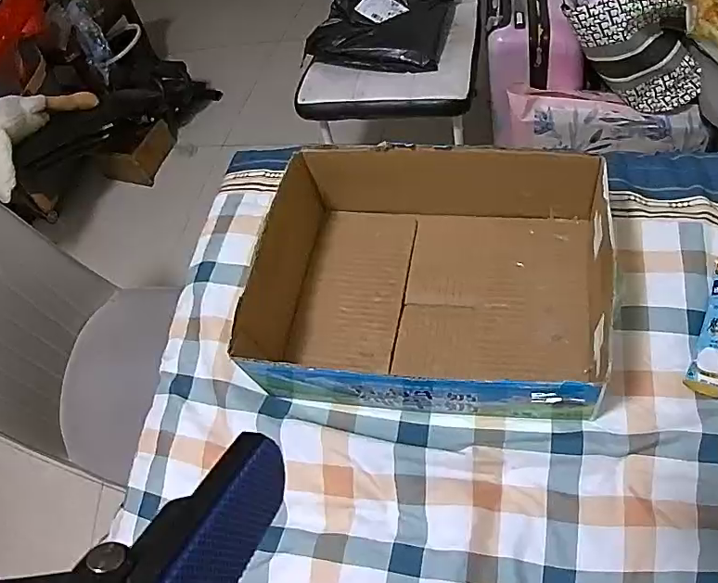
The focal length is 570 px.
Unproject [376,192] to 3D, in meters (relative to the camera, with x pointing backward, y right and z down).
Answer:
(-0.666, 0.019, -0.116)

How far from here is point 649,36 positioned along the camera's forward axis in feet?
3.53

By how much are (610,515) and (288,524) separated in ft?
1.02

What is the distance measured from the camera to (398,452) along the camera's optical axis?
53.3 centimetres

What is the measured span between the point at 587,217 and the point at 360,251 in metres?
0.27

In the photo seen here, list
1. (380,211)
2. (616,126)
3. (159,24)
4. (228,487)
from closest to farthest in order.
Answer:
(228,487) < (380,211) < (616,126) < (159,24)

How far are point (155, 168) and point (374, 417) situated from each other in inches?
69.61

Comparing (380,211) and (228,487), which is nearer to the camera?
(228,487)

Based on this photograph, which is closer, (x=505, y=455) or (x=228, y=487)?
(x=228, y=487)

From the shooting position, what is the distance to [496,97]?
1.34m

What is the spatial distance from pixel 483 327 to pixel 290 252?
9.11 inches

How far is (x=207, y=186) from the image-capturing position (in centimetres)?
192.5

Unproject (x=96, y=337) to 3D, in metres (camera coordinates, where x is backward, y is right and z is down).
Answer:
(-1.136, -0.577, 0.101)

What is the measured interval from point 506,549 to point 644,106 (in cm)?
111.0

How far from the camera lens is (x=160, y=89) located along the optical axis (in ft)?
6.27

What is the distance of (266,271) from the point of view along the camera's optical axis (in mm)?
591

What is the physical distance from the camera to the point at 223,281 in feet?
2.31

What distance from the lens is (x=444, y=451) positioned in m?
0.53

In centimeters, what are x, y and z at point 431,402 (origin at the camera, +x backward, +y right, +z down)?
(-51.6, 6.5, 10.3)

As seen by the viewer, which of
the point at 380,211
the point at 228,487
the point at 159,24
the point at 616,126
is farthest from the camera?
the point at 159,24

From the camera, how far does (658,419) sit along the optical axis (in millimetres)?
488

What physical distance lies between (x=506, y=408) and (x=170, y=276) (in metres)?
1.48

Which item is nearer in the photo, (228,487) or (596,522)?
(228,487)
